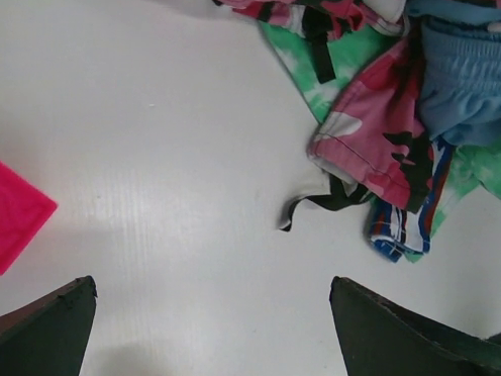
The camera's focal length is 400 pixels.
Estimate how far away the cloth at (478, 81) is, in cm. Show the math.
Physical size ≈ 10.7 cm
Edge pixels: (475, 145), (481, 30)
Apparent size = √((481 − 475)² + (145 − 30)²) = 115 px
Depth = focal length × physical size ÷ apparent size = 400 × 10.7 ÷ 115 = 37.2 cm
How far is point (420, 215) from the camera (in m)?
0.442
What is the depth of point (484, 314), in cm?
54.3
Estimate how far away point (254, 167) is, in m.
0.349
